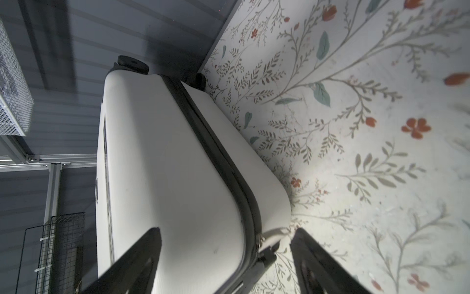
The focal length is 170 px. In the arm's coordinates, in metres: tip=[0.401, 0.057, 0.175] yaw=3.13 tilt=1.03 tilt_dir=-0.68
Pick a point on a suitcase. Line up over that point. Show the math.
Suitcase: at (185, 180)
Going straight down, the gripper lands at: (334, 197)
Offset right in the picture ≈ -0.070 m
Offset up in the picture ≈ 0.024 m
Picture right, in the arm's axes = (cos(yaw), sin(yaw)) = (cos(3.13), sin(3.13)) = (-1.000, 0.012)
Picture up, in the arm's axes = (-sin(yaw), cos(yaw)) = (-0.012, -1.000)
Move = offset right · picture right + offset up · picture up = -0.070 · (-1.000, 0.012) + 0.024 · (-0.012, -1.000) = (0.070, -0.025) m
Target = tip + move = (0.401, 0.057) + (0.070, -0.025) = (0.471, 0.032) m
Length of the move = √(0.070² + (-0.025)²) = 0.074 m
Lined up before moving (within 0.02 m)? 0.074 ≥ 0.02, so no
